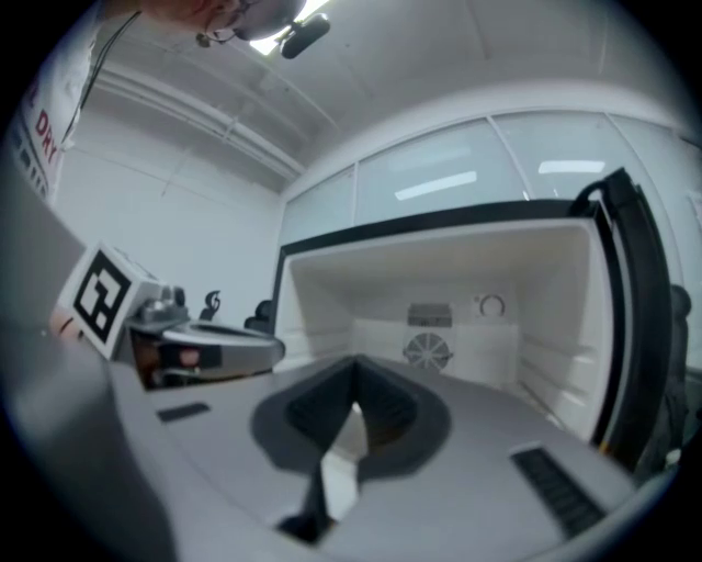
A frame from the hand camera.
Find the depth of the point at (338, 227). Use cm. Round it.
122
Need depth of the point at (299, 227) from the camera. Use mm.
1558
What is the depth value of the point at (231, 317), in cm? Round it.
141
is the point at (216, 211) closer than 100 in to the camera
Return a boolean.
True
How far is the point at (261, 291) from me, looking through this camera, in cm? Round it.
169
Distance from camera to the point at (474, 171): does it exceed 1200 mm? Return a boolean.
False
